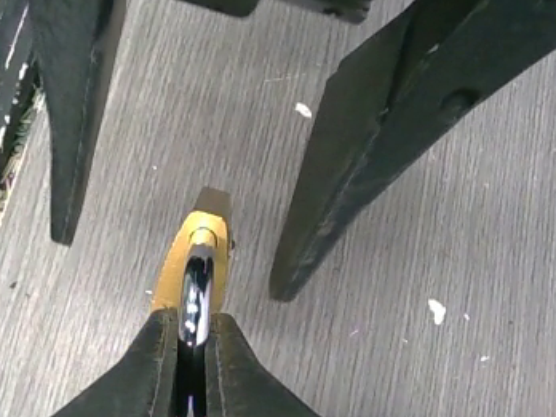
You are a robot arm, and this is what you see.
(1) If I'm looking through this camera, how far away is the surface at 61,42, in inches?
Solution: Estimated at 5.2 inches.
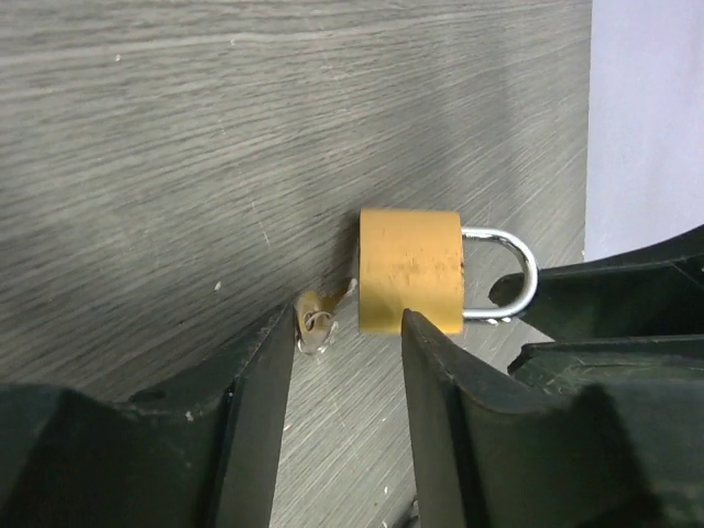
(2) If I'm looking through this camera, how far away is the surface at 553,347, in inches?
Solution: Estimated at 5.3 inches.
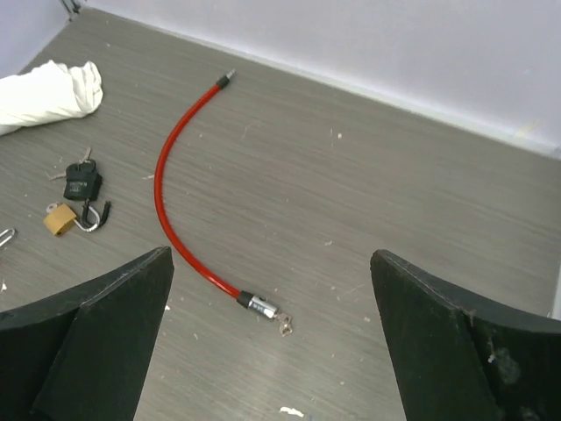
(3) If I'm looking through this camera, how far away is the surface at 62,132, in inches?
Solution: Estimated at 26.8 inches.
